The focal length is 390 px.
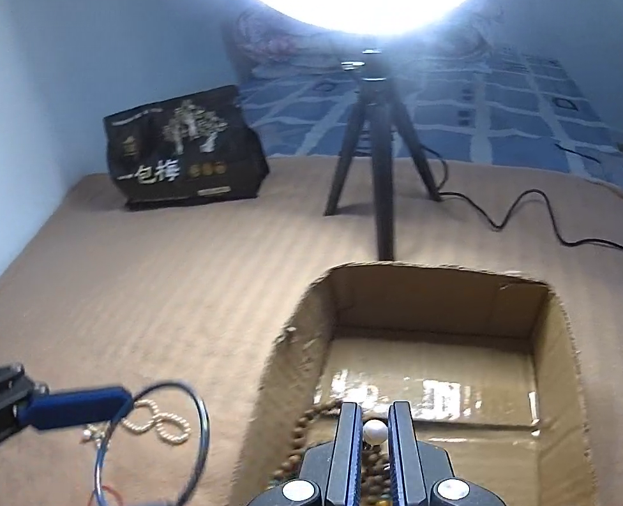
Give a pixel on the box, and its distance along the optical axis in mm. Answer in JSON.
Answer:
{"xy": [561, 348], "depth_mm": 197}

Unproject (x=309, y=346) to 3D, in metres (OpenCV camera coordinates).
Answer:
(-0.002, 0.062, 0.260)

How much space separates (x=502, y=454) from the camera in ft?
0.650

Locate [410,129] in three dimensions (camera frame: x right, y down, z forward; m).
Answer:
(0.094, -0.125, 0.368)

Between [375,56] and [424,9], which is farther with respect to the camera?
[375,56]

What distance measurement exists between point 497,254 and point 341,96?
63.0cm

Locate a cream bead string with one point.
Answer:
[166,427]

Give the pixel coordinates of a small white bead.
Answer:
[374,432]

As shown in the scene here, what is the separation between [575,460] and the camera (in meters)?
0.146

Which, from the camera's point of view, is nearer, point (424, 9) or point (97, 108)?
point (424, 9)

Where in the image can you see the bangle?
[204,431]

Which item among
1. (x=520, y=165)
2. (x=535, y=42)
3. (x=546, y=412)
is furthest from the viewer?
(x=535, y=42)

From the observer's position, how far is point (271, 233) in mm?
440

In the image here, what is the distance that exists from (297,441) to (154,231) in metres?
0.377

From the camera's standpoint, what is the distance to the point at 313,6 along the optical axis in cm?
29.1

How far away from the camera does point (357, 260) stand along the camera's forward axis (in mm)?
379

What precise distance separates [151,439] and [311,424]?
132 millimetres

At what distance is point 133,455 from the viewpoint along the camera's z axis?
25.4 cm

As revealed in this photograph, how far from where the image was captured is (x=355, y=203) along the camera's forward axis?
18.10 inches

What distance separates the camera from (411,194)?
0.456 metres

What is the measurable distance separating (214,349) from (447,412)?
197 mm
